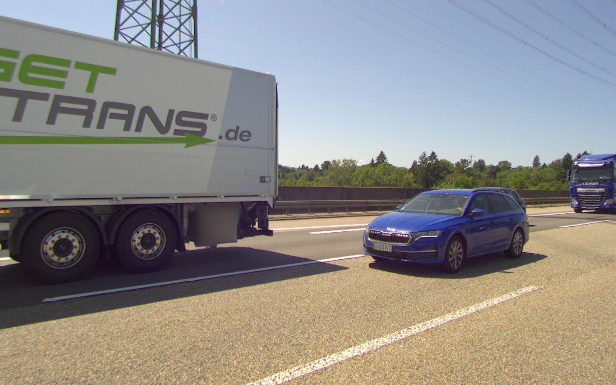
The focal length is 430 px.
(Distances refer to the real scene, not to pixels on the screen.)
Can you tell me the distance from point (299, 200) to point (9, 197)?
566 inches

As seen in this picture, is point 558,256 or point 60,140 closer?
point 60,140

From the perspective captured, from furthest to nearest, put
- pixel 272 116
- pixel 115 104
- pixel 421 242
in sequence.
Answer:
pixel 272 116 > pixel 421 242 > pixel 115 104

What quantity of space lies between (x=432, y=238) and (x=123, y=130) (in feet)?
17.7

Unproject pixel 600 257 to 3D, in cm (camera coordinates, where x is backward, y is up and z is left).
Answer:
(-955, -135, -629)

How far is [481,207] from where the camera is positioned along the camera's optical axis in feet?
27.0

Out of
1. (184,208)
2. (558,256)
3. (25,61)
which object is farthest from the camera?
(558,256)

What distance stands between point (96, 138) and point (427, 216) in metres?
5.74

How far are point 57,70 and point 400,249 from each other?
601 centimetres

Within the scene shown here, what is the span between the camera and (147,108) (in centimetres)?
706

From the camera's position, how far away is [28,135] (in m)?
5.95

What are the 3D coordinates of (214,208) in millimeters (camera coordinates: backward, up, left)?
(-8713, -308, 1900)

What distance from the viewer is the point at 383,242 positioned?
791 cm

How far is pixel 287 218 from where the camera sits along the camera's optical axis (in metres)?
18.6

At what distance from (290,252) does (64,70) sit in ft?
18.5

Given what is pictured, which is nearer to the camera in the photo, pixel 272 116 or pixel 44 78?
pixel 44 78

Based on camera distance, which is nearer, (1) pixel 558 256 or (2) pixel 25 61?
(2) pixel 25 61

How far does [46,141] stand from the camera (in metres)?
6.07

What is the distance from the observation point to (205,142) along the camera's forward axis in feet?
25.7

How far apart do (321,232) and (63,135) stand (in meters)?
8.80

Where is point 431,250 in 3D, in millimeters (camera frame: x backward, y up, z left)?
(-7472, -948, -2112)

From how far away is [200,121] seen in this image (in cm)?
774

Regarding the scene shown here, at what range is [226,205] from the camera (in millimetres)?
8846
